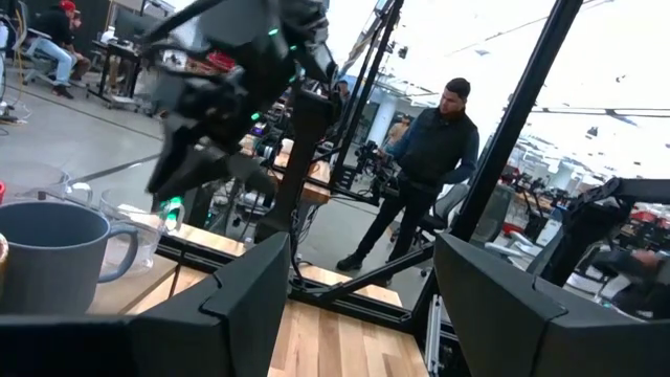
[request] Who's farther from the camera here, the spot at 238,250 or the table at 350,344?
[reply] The spot at 238,250
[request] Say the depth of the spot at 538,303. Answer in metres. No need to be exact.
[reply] 0.06 metres
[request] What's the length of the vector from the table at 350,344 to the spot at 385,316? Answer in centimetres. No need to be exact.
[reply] 14 centimetres
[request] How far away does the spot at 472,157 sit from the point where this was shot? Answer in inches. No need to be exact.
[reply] 106 inches
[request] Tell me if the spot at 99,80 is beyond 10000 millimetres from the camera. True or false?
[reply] False
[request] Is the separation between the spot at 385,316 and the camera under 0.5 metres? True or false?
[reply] False
